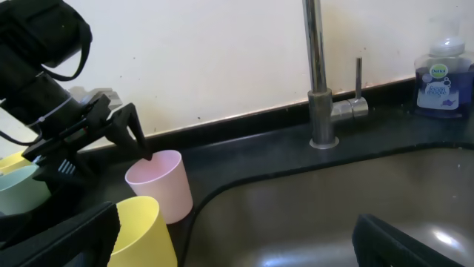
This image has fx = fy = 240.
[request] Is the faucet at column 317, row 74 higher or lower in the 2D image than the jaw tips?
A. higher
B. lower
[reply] A. higher
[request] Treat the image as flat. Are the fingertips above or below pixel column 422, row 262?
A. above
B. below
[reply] A. above
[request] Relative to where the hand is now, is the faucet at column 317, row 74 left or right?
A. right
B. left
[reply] A. right
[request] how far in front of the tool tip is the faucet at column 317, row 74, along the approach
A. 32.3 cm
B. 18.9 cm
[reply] A. 32.3 cm
